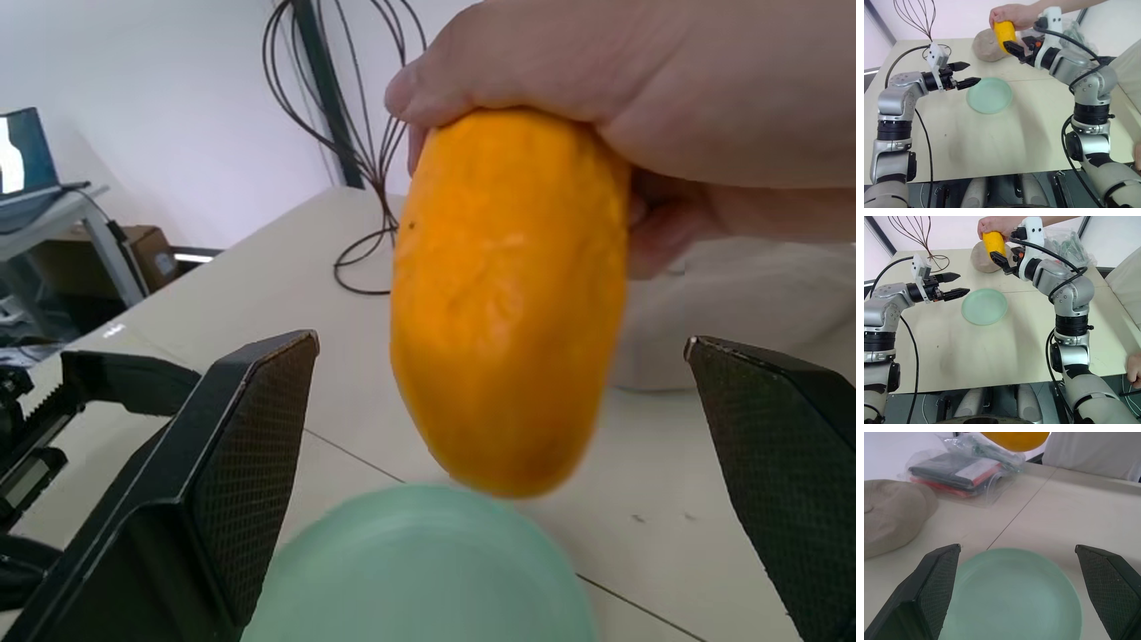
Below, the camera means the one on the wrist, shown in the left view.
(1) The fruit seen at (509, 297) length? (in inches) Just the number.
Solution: 3
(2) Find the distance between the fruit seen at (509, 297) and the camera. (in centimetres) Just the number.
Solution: 9
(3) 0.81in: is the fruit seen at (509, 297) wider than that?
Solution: Yes
